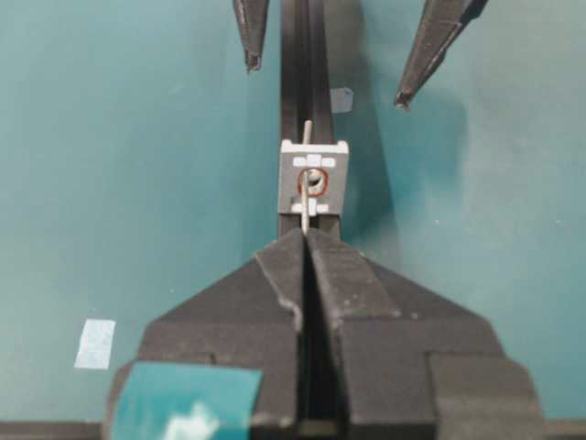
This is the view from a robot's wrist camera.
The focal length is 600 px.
The photo places the surface at (157, 137) at a depth of 26 centimetres.
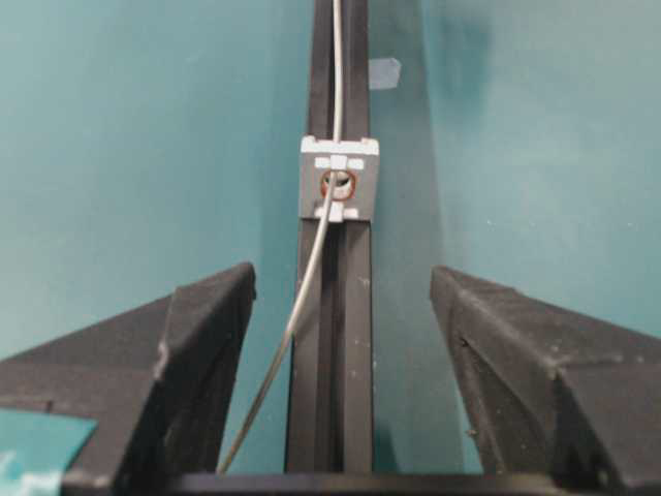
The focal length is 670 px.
The photo places the surface at (313, 40) at a depth of 22 centimetres.
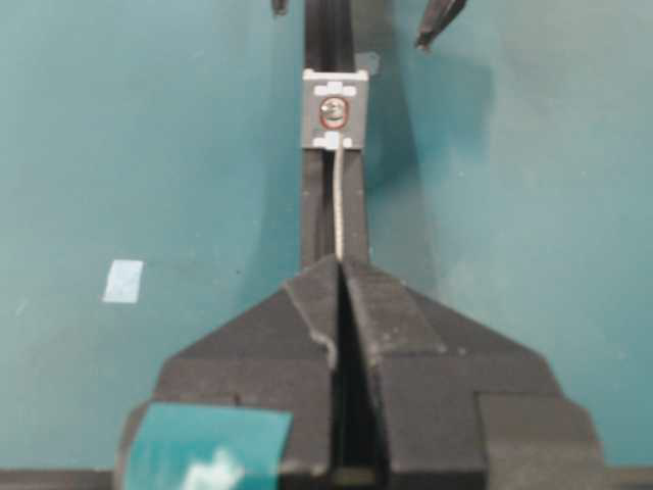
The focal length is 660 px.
The photo places the surface at (570, 242) at a depth of 24 centimetres.
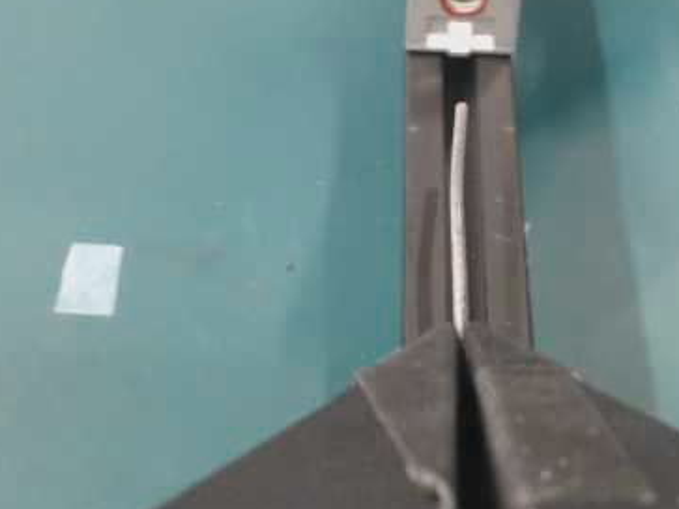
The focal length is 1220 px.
The photo places the surface at (668, 246) at a depth of 24 centimetres.
